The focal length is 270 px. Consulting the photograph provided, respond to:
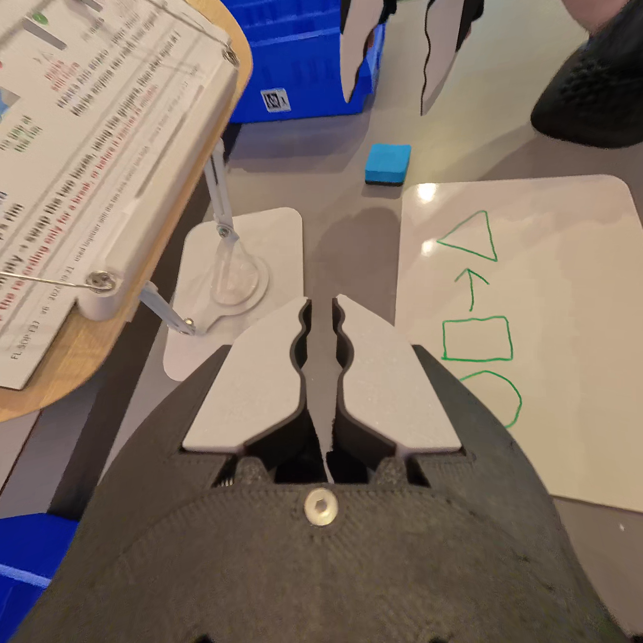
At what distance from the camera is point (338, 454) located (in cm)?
24.3

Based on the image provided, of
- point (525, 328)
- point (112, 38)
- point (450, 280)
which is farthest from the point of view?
point (450, 280)

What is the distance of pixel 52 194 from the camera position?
0.458 ft

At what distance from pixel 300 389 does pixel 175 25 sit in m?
0.278

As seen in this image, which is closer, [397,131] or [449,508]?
[449,508]

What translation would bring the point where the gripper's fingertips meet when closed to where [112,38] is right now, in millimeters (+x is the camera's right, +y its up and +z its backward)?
(-133, 168, -27)

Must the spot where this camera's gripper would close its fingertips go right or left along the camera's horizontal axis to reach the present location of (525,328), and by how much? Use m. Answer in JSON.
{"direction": "right", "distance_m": 0.189}

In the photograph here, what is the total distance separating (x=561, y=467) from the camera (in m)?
0.208

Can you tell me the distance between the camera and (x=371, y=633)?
0.036 metres

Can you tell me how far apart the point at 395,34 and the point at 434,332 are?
0.559 m

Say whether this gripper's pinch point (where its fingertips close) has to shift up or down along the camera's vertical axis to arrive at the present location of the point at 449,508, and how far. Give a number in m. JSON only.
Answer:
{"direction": "down", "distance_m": 0.044}

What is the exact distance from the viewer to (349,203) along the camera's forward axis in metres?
0.352

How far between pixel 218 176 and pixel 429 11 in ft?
0.738

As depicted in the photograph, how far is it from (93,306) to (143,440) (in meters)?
0.106

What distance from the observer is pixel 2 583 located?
24.6 centimetres

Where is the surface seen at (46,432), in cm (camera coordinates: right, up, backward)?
(-31.5, -12.8, -31.0)

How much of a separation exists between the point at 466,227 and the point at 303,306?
0.896 ft

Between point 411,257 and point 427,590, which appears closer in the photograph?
point 427,590

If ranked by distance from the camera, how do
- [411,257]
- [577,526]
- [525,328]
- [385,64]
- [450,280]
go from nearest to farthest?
[577,526] < [525,328] < [450,280] < [411,257] < [385,64]

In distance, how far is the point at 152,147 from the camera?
0.554 feet

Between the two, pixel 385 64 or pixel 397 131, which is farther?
pixel 385 64

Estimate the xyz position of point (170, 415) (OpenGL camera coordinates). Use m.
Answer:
(-0.039, -0.024, -0.070)

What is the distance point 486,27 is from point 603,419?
59.3 cm

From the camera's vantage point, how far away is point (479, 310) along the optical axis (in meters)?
0.266

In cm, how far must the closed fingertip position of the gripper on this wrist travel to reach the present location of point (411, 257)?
20.0

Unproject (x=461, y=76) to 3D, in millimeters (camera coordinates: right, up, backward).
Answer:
(208, 364, -401)

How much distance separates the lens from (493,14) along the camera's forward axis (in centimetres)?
44.2
